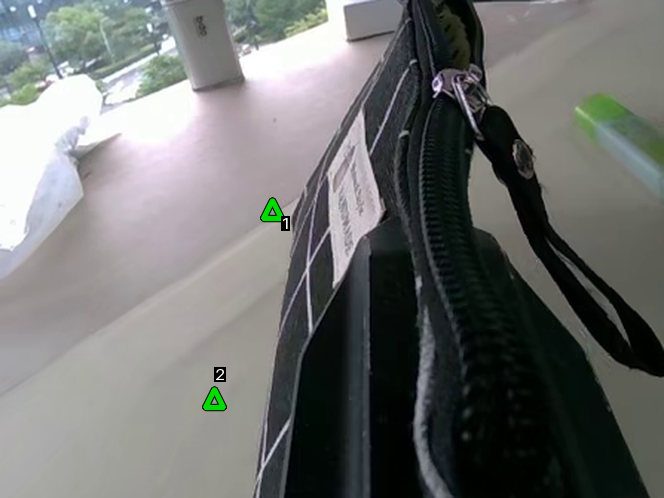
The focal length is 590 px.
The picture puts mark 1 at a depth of 341 mm.
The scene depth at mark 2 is 218 mm.
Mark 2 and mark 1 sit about 146 mm from each other.
